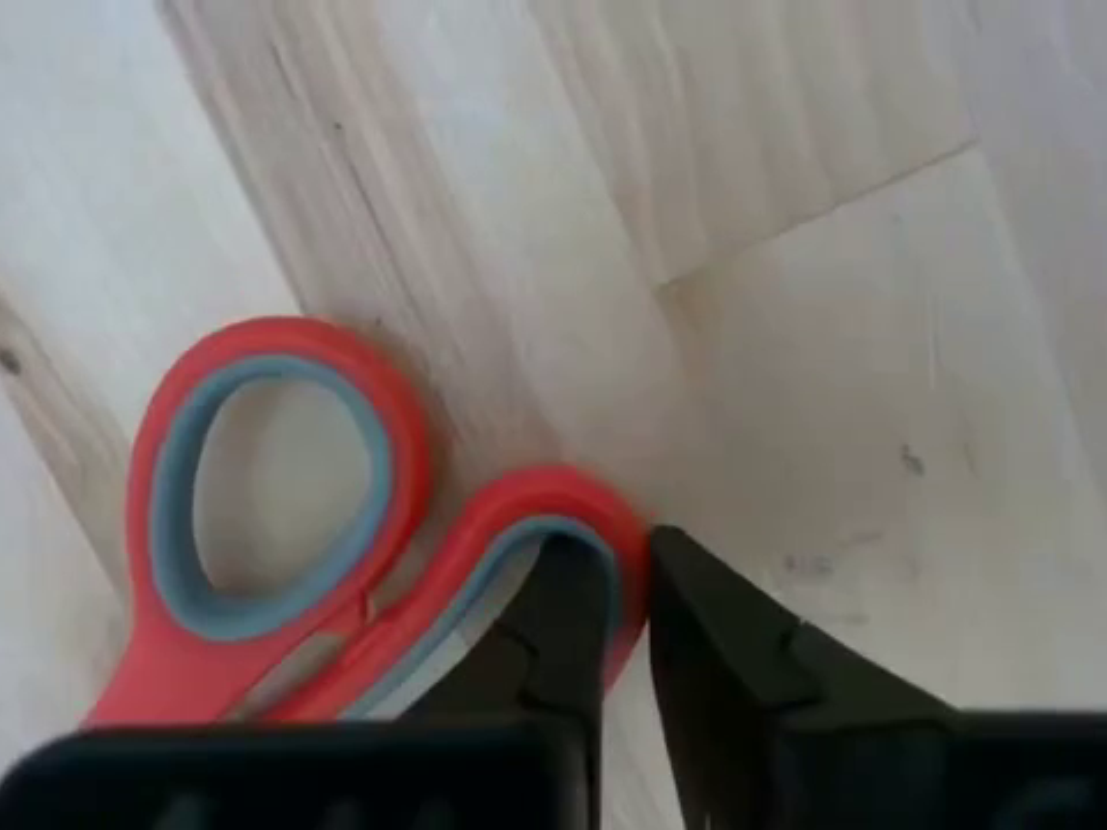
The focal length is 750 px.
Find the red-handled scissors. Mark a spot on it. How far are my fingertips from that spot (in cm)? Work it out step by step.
Where the fingertips would meet: pixel (615, 553), depth ~ 11.0 cm
Red-handled scissors: pixel (208, 642), depth ~ 9.1 cm
Forward = object depth - fingertip depth = 9.1 - 11.0 = -1.9 cm
Right of the fingertips ~ -5.1 cm
Down from the fingertips ~ 0.8 cm
Total distance = sqrt(forward**2 + right**2 + down**2) = sqrt((-1.9)**2 + (-5.1)**2 + 0.8**2) = 5.5 cm
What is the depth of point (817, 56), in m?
0.077
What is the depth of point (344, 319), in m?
0.088
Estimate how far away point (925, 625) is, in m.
0.086
